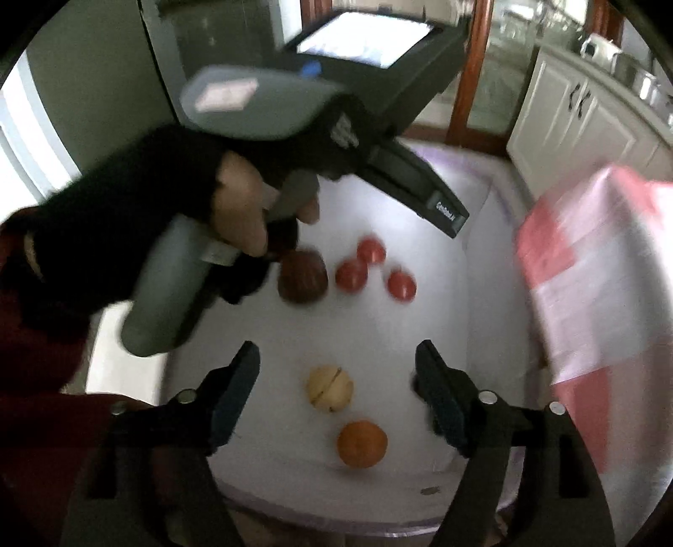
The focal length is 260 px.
How far into the scene is pixel (253, 322), counting from the camera? Reply in plain English.
Answer:
Roughly 0.291 m from the viewpoint.
Find a dark red fruit. Give the pixel, then the depth in meters. (Use 'None' if it's out of view.)
Answer:
(302, 277), 0.266 m
Where in the image do you see a pale yellow fruit, and how far from the camera (in meters)? (Use 'None' if it's out of view.)
Answer:
(330, 389), 0.220 m
Find any tomatoes and give the pixel. (Use 'None' if it's out of view.)
Answer:
(351, 274)
How far does pixel (329, 301) lie from the point of view of this shot? Reply in plain English.
Answer:
0.303 m, roughly.
Depth to the orange, please. Reply in plain English. (Use 'None' if it's out of view.)
Answer:
I'd estimate 0.196 m.
